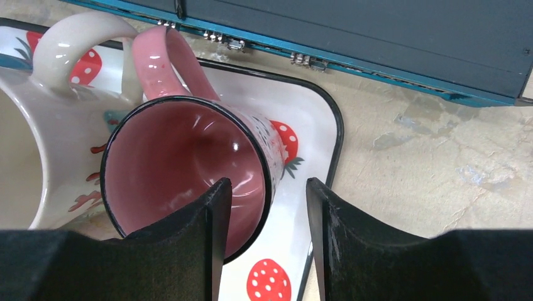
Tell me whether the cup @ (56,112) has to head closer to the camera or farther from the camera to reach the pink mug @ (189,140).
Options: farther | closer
farther
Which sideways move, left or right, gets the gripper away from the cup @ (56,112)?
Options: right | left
right
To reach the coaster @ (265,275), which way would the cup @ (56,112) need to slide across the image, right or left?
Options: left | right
right
